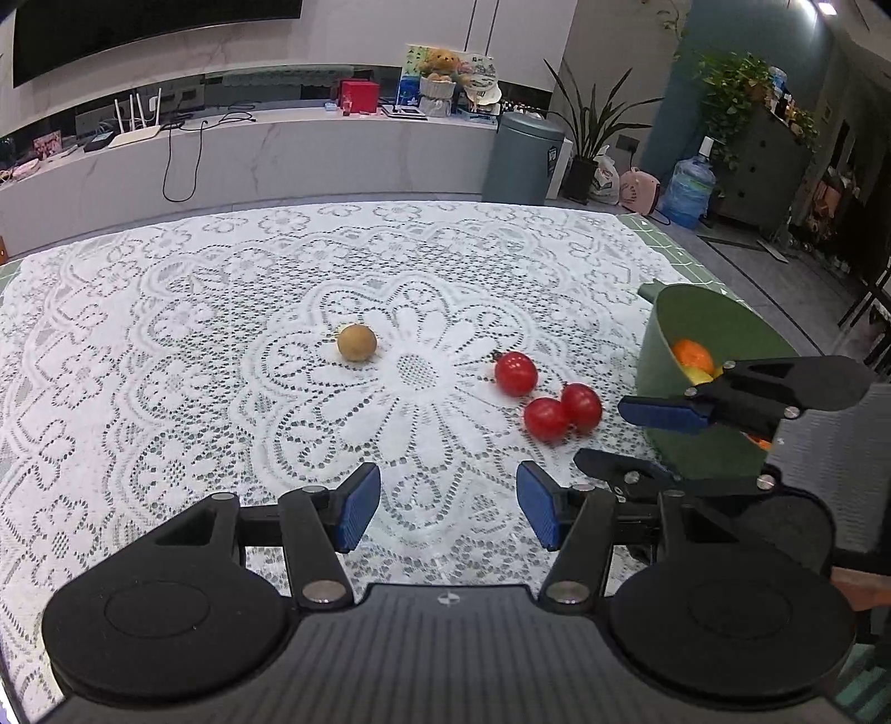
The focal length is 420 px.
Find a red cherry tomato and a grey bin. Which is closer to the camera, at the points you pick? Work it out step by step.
Red cherry tomato: at (583, 405), depth ≈ 27.1 cm
Grey bin: at (527, 144), depth ≈ 132.1 cm
Depths: 27.1 < 132.1
Answer: red cherry tomato
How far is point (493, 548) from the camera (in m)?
0.214
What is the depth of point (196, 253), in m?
0.363
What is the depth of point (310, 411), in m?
0.256
